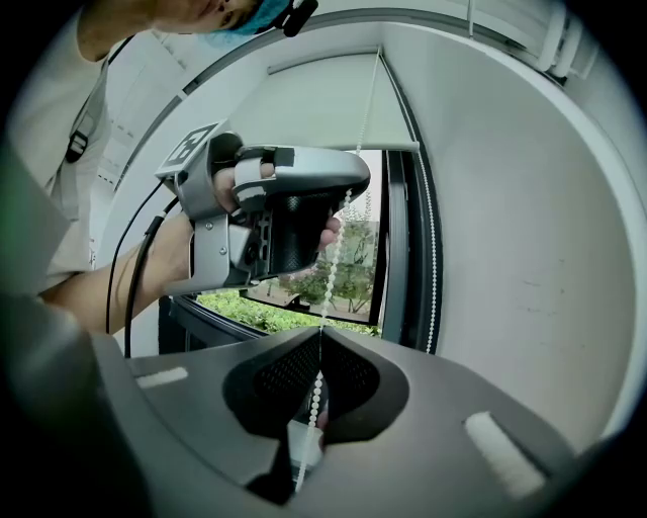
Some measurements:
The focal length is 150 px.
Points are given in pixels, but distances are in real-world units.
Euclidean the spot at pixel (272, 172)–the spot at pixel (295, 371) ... 5.3 in
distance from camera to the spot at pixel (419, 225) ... 9.9 in
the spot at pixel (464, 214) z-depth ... 6.1 in
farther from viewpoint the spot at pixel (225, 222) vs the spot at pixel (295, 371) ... The spot at pixel (225, 222)
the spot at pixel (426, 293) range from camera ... 8.2 in
